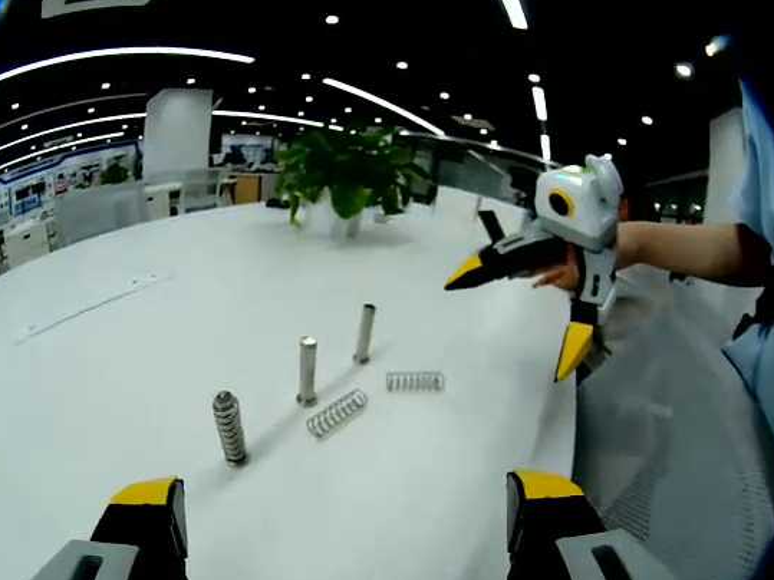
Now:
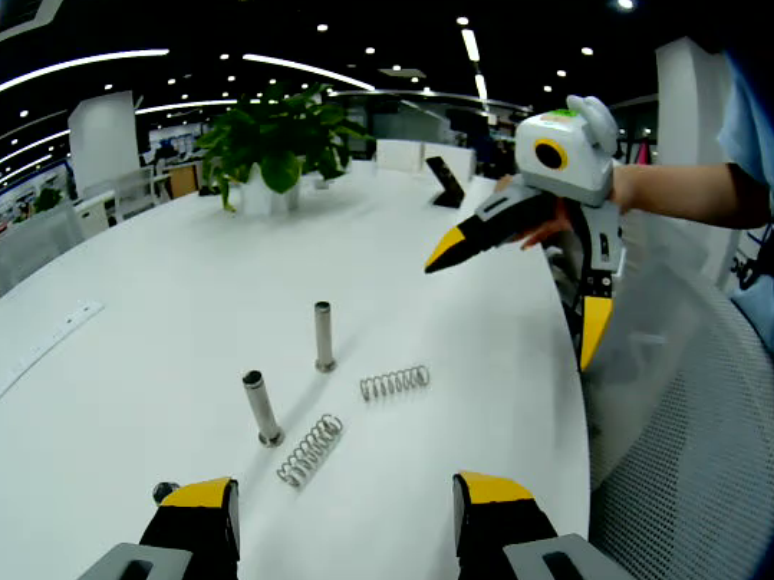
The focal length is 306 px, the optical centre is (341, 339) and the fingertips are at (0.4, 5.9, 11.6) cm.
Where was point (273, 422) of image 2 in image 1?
[312, 387]
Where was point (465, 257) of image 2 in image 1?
[481, 282]
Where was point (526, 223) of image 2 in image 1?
[537, 262]
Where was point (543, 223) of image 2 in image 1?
[554, 265]
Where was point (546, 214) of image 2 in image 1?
[557, 258]
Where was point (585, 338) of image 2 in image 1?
[565, 352]
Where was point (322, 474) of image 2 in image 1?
[343, 434]
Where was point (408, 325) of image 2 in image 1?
[435, 343]
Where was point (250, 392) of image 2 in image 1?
[303, 352]
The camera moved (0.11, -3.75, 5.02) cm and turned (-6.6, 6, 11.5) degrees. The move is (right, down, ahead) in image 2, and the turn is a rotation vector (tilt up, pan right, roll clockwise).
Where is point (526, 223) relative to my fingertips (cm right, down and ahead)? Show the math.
Same point in image 1: (537, 262)
Lens distortion: too large to triangulate
Depth ≈ 21.7 cm
Right of the camera ≈ 16.1 cm
Down from the camera ≈ -10.1 cm
Offset = (right, down, depth) - fingertips = (16.1, -10.1, 21.7) - (0.4, 5.9, 11.6) = (15.7, -16.0, 10.1) cm
Between the fingers? no
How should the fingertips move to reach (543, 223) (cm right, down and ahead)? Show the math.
Same point in image 1: (554, 265)
Lens distortion: too large to triangulate
Depth ≈ 21.3 cm
Right of the camera ≈ 17.9 cm
Down from the camera ≈ -10.3 cm
Offset = (right, down, depth) - fingertips = (17.9, -10.3, 21.3) - (0.4, 5.9, 11.6) = (17.5, -16.2, 9.7) cm
Between the fingers? no
